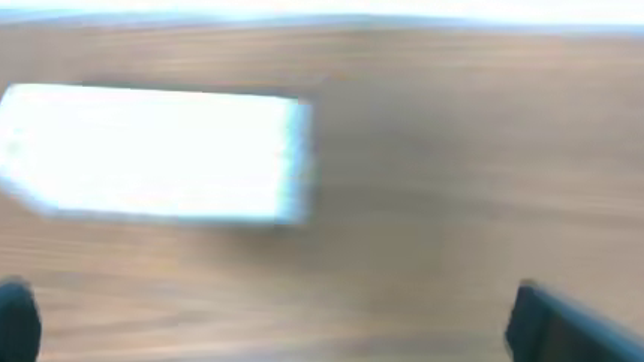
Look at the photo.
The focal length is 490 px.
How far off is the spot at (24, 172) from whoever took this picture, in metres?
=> About 0.288 m
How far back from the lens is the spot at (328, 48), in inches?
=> About 16.0 in
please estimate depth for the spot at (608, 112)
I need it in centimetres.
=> About 39.5 cm
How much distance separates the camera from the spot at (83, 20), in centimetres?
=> About 40.6 cm
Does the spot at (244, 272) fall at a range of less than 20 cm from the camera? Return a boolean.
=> False
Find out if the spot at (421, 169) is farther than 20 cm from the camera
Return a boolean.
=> True
